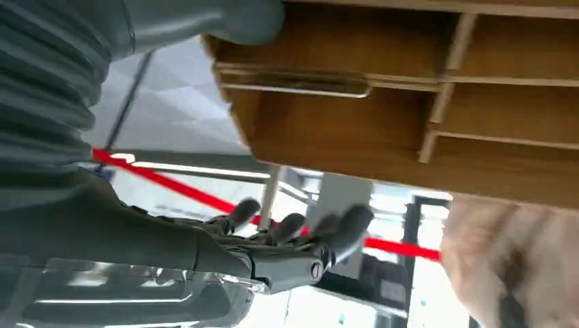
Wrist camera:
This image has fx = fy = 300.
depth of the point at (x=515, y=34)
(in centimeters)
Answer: 11 cm.
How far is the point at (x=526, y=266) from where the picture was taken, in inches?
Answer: 24 in.
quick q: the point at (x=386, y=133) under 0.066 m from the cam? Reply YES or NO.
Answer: NO.
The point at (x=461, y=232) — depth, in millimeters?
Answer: 725 mm.
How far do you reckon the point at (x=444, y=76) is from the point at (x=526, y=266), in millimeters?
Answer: 722 mm.
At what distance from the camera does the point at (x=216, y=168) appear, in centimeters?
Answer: 385 cm.
